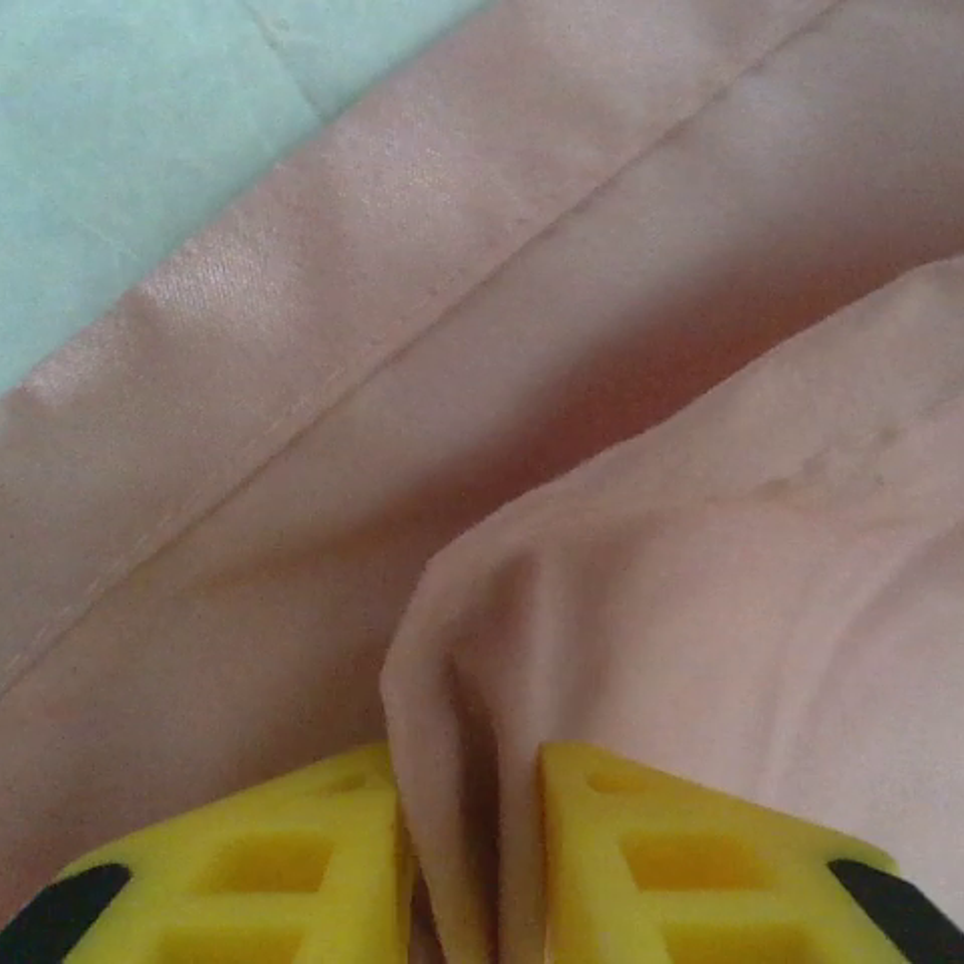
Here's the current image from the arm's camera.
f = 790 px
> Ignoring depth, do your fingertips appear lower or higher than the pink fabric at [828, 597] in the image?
Lower
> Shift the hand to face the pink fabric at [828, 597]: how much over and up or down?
5.3 cm to the right; 0.5 cm up
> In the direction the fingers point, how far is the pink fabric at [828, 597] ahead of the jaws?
Approximately 3.1 cm
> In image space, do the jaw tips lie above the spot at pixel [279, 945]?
Yes
